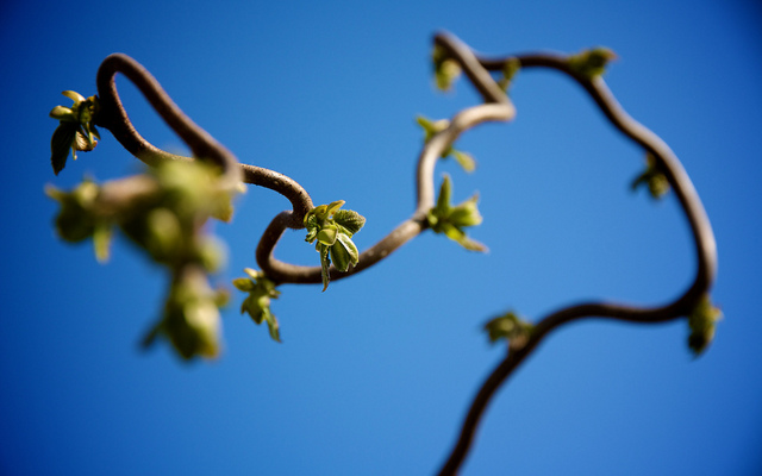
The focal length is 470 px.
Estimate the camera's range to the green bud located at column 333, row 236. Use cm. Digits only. 11.8
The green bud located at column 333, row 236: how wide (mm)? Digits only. 16
